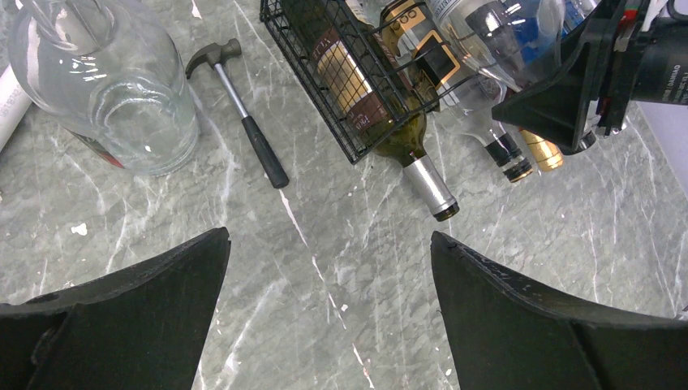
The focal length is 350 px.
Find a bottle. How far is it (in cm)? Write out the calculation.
Location: (319, 19)
Endpoints: (347, 120), (409, 83)
Span in pixels = √((409 − 347)² + (120 − 83)²) = 72 px
Real span ≈ 7.1 cm
Depth = focal length × real span / span in pixels = 350 × 7.1 / 72 = 34.5 cm
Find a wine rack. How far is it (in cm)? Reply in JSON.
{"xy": [325, 101], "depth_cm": 39.3}
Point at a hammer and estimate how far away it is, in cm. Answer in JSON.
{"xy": [213, 54], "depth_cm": 36.1}
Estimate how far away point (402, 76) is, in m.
0.349
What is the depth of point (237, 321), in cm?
33.7
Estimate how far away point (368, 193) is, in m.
0.401
